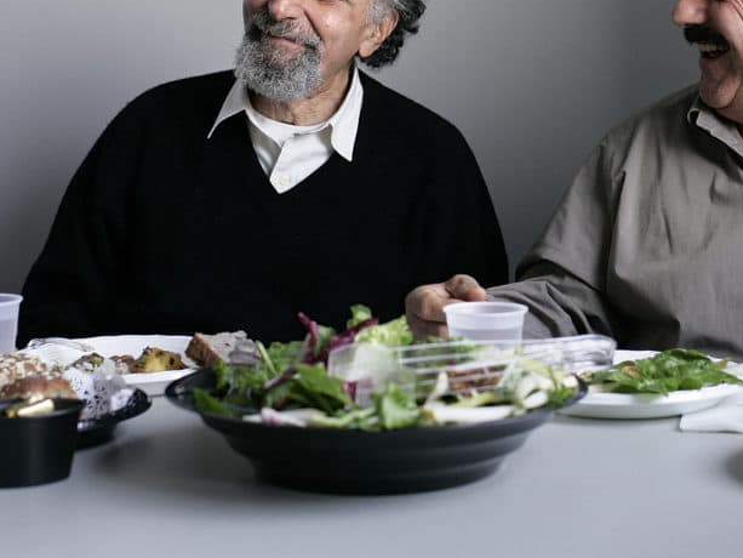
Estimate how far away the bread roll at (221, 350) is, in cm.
175.5
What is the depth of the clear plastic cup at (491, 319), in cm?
136.3
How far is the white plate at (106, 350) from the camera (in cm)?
177.6
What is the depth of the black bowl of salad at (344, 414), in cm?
114.9
